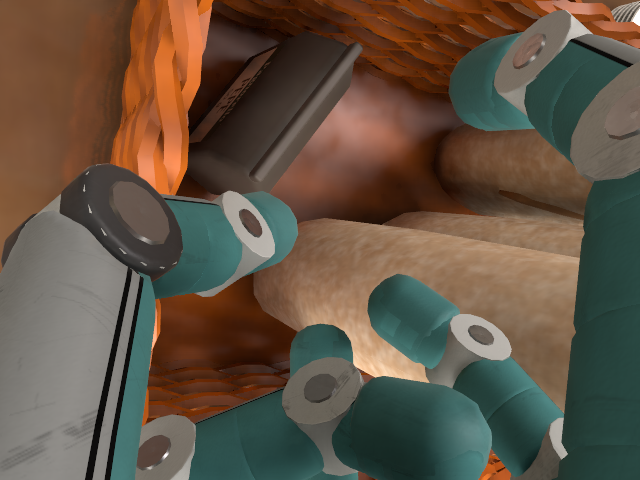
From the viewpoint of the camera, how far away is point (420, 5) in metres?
0.293

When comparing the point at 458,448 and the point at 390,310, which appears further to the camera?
the point at 390,310

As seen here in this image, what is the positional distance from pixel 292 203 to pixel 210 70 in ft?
0.346

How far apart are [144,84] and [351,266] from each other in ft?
0.429

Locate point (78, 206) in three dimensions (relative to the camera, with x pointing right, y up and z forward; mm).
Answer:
(-31, 4, 68)

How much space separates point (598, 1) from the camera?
0.539 m

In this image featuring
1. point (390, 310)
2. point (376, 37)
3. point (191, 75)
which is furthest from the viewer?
point (376, 37)

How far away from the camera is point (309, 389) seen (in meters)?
0.101

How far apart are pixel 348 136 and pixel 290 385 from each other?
31.6 centimetres

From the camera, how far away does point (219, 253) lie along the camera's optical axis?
93mm

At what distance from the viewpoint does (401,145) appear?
42.6 centimetres

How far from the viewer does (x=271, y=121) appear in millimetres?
265

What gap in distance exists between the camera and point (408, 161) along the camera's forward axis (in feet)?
1.416

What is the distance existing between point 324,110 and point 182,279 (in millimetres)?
217

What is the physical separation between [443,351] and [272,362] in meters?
0.275

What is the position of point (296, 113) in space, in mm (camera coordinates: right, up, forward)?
(-12, 62, 262)

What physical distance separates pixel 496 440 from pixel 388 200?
0.320m

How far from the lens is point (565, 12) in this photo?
0.086m

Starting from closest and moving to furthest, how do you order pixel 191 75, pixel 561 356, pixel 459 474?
pixel 459 474 < pixel 561 356 < pixel 191 75

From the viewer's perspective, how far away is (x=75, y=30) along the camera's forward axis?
0.310 meters

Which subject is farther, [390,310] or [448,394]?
[390,310]

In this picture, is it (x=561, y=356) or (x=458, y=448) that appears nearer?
(x=458, y=448)

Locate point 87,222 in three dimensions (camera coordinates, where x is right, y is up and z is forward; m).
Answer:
(-0.029, 0.002, 0.067)
